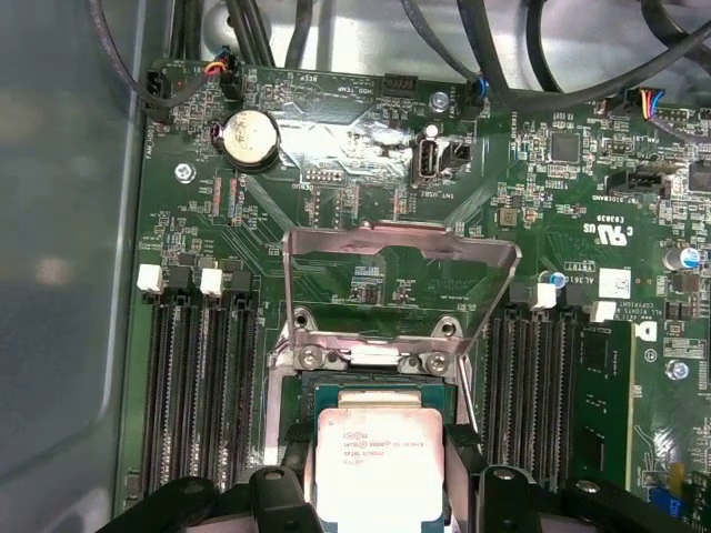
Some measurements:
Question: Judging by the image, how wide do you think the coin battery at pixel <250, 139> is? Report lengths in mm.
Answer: about 25 mm

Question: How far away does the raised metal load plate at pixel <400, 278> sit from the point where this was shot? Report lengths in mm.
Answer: about 169 mm

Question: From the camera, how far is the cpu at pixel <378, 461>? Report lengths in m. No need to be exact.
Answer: about 0.14 m

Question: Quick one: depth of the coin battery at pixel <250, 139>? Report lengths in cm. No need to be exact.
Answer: about 16 cm

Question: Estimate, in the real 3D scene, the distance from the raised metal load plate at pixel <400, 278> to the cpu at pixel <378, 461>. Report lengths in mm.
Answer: about 66 mm

